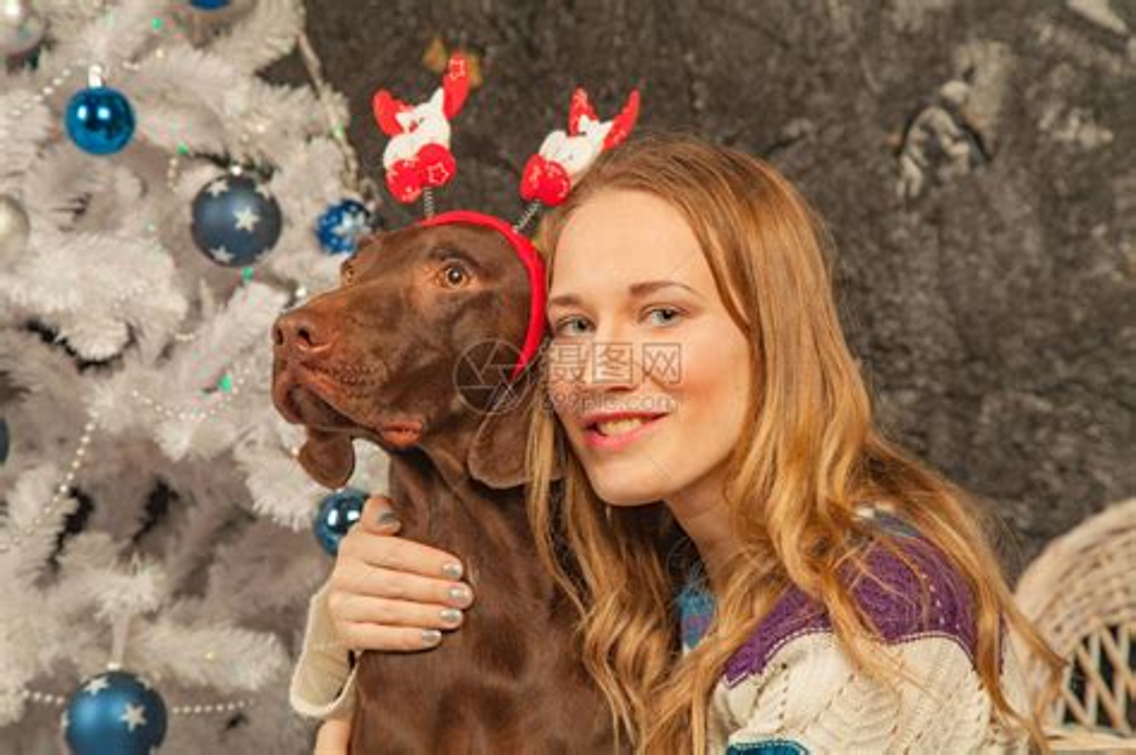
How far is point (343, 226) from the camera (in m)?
2.635
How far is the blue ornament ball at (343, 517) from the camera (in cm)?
249.4
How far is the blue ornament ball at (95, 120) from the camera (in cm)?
239.1
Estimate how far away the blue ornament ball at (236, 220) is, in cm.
246.3
